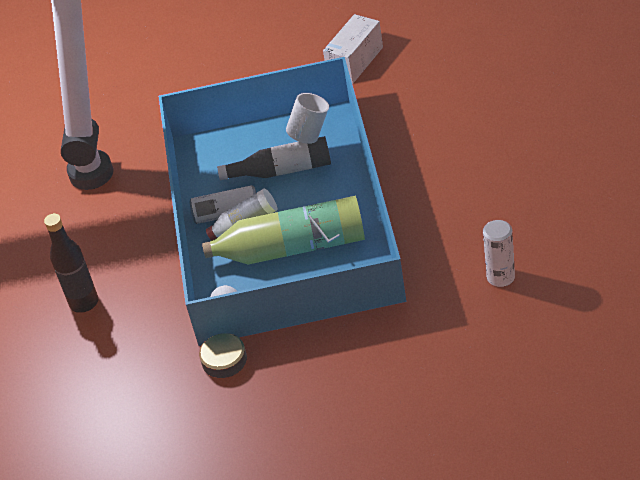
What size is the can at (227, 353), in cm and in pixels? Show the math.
Real size ≈ 8.4 cm
Edges: (201, 363), (244, 348)
Size in the image = √((244 − 201)² + (363 − 348)²) = 46 px
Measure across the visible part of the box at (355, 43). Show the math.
Real size ≈ 9.6 cm
Edges: (340, 30), (372, 58)
Size in the image = √((372 − 340)² + (58 − 30)²) = 43 px
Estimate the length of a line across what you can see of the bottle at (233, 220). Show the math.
Real size ≈ 15.1 cm
Edges: (208, 236), (272, 198)
Size in the image = √((272 − 208)² + (236 − 198)²) = 74 px
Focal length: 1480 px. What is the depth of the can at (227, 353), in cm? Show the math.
Distance = focal length × real size ÷ size in the image = 1480 × 8.4 ÷ 46 = 270.3 cm
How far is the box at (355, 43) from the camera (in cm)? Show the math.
Distance = focal length × real size ÷ size in the image = 1480 × 9.6 ÷ 43 = 330.4 cm
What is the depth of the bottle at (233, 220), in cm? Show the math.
Distance = focal length × real size ÷ size in the image = 1480 × 15.1 ÷ 74 = 302.0 cm
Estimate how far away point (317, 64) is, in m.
3.106
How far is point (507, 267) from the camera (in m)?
2.732
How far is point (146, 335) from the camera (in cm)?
280.9
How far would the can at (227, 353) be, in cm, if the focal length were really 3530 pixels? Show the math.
Distance = focal length × real size ÷ size in the image = 3530 × 8.4 ÷ 46 = 644.6 cm
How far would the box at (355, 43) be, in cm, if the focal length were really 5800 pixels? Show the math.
Distance = focal length × real size ÷ size in the image = 5800 × 9.6 ÷ 43 = 1294.9 cm
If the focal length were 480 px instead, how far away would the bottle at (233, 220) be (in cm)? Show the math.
Distance = focal length × real size ÷ size in the image = 480 × 15.1 ÷ 74 = 97.9 cm
